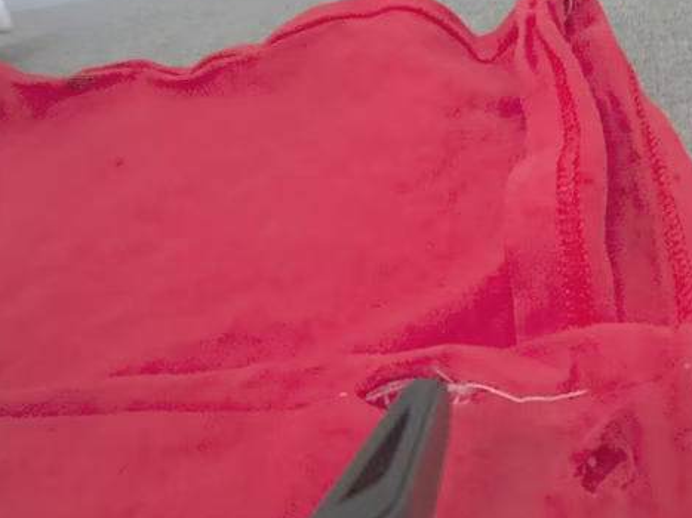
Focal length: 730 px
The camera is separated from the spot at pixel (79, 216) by 24.0 centimeters.
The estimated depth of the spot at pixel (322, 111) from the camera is 23.2 centimeters.
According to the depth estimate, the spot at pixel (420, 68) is 22.0 centimeters from the camera.
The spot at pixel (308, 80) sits 24.4 centimeters from the camera.
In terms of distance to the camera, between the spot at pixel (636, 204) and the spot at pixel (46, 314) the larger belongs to the spot at pixel (46, 314).
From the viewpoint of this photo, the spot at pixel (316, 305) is 18.1 centimeters away.
